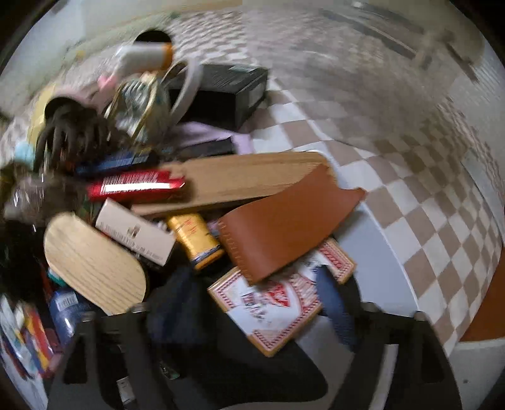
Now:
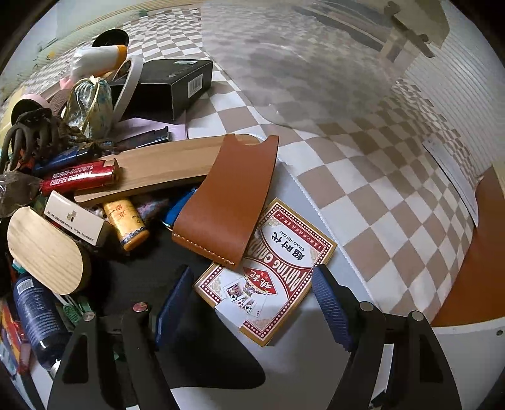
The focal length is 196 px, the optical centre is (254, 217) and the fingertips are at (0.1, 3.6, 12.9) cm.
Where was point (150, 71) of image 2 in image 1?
[207, 77]
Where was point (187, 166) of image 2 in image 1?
[263, 182]
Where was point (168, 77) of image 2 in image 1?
[229, 85]
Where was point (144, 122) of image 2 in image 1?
[203, 129]
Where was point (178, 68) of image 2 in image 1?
[236, 76]
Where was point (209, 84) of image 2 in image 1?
[265, 93]
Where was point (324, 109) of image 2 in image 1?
[375, 125]
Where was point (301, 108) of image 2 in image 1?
[356, 124]
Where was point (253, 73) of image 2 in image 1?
[304, 83]
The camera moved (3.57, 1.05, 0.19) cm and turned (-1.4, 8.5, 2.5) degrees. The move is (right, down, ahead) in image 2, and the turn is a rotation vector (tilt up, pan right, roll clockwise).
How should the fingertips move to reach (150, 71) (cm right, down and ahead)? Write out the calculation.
Same point in image 1: (207, 77)
Lens distortion: too large to triangulate
Depth by eye ≈ 15.0 cm
Right of the camera ≈ -11.7 cm
Down from the camera ≈ -16.4 cm
From the fingertips = (right, down, depth) − fingertips = (-11.7, -16.4, 15.0) − (0.1, 3.6, 12.9) = (-11.8, -20.0, 2.1) cm
Between the fingers? no
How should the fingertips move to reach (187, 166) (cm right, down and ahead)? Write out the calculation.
Same point in image 1: (263, 182)
Lens distortion: too large to triangulate
Depth by eye ≈ 13.7 cm
Right of the camera ≈ -5.0 cm
Down from the camera ≈ -3.8 cm
From the fingertips = (right, down, depth) − fingertips = (-5.0, -3.8, 13.7) − (0.1, 3.6, 12.9) = (-5.1, -7.4, 0.8) cm
Between the fingers? no
